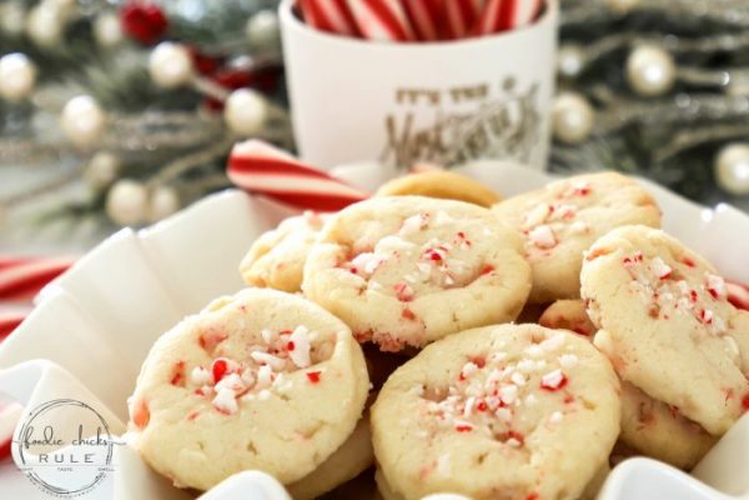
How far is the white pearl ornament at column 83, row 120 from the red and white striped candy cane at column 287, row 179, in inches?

6.0 in.

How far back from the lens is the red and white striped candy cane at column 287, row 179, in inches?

18.8 in.

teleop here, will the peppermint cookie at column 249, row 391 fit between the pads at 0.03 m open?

No.

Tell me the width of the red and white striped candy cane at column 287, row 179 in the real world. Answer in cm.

1.3 cm.

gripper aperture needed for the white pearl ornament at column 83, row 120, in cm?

1.8 cm.

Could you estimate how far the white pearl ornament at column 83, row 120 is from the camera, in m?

0.604 m.

